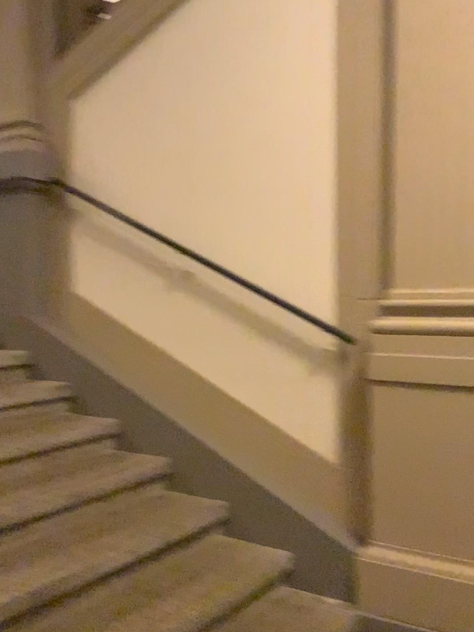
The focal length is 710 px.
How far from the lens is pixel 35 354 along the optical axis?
3.77 metres

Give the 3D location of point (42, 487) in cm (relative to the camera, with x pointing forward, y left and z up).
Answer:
(284, 78, -68)

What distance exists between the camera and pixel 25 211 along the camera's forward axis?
12.9 ft

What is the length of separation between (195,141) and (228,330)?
0.93 meters

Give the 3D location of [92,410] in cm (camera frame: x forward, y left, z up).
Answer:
(354, 72, -47)

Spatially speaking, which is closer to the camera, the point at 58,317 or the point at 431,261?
the point at 431,261

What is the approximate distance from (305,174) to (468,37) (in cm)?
84

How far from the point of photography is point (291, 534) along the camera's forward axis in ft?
9.78

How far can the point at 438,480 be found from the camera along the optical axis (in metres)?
2.61

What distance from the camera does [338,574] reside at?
2.87m

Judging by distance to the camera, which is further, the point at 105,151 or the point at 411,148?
the point at 105,151

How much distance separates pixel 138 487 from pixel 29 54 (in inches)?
98.6

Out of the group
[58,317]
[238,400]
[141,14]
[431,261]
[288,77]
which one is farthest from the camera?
[58,317]

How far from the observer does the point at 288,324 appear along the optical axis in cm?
314

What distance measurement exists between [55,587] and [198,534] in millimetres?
711

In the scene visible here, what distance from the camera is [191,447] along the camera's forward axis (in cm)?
331

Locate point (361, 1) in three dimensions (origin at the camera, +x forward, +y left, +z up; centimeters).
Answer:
(282, -50, 126)

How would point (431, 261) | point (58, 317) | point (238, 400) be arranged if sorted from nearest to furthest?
1. point (431, 261)
2. point (238, 400)
3. point (58, 317)

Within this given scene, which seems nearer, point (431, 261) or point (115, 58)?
point (431, 261)

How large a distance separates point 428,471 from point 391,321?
568 millimetres

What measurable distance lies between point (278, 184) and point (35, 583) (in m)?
1.87

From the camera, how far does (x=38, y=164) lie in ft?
12.9

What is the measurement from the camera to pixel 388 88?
2.76 m
